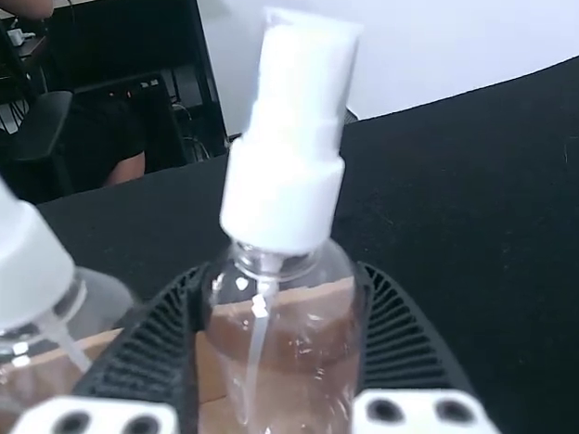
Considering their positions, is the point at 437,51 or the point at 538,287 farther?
the point at 437,51

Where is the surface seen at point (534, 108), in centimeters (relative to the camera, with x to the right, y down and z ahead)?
(17.0, -7.6, 29.3)

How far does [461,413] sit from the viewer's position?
75 millimetres

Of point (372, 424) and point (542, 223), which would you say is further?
point (542, 223)

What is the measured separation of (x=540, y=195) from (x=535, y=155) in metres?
0.040

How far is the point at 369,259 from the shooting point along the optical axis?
209 mm

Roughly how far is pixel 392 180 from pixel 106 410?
0.207 m

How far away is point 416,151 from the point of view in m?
0.268

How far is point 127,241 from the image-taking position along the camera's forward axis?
0.242 meters

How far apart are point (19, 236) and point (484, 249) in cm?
19.1

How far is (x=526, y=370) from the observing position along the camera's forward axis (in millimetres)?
160

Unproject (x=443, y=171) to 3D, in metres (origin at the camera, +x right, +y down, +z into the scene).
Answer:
(0.091, -0.027, 0.251)

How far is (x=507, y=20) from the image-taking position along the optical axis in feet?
1.539

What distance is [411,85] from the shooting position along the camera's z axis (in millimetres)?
695

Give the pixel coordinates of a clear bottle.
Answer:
[284, 365]

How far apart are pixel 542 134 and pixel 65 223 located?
0.303m

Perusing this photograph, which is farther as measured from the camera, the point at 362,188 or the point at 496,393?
the point at 362,188

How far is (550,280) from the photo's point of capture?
0.610 feet
